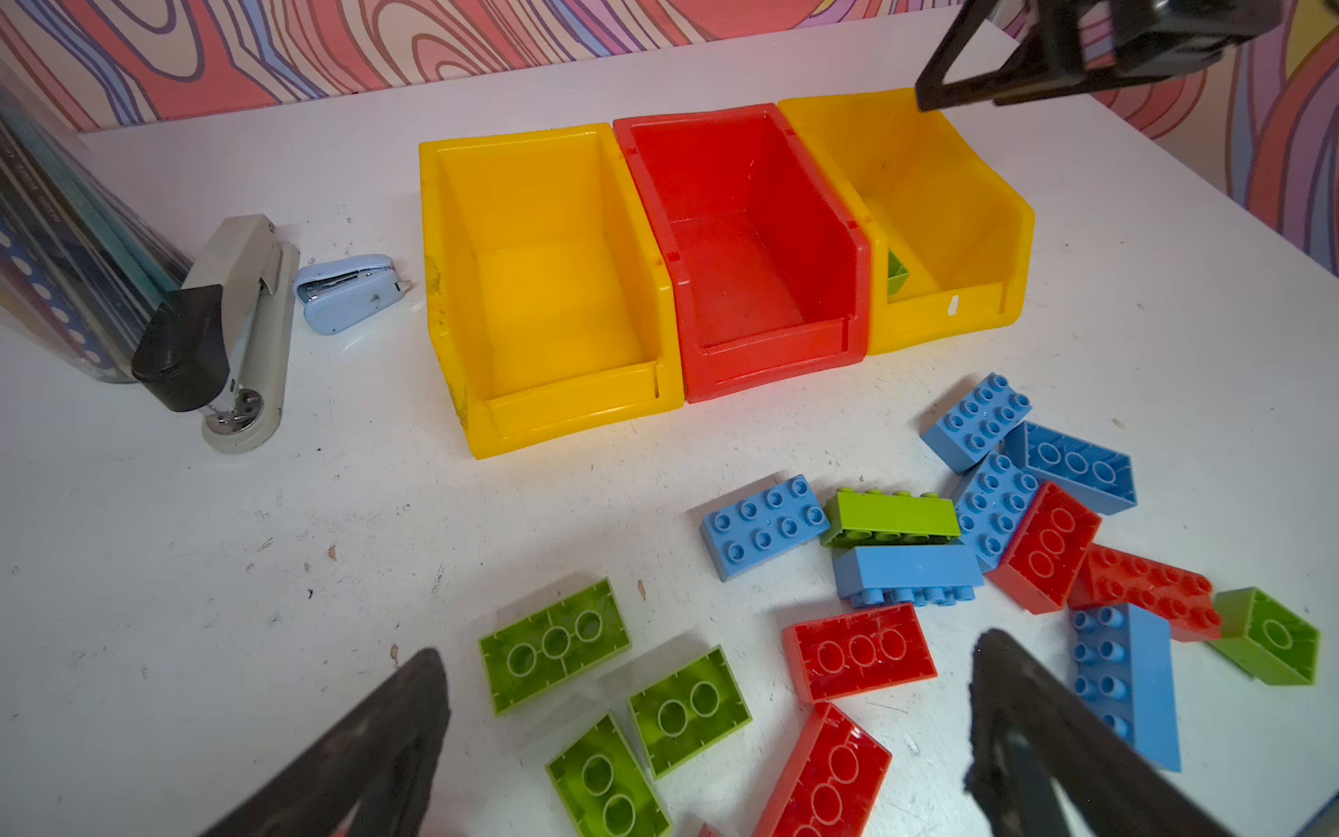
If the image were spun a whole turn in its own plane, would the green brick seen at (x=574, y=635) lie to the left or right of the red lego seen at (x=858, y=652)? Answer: left
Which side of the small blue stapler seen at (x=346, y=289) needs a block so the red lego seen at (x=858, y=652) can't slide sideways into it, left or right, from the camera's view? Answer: right
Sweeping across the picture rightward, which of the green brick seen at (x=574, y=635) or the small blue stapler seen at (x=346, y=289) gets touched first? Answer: the small blue stapler
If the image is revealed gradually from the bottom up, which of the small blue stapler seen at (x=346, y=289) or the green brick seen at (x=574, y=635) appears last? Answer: the small blue stapler
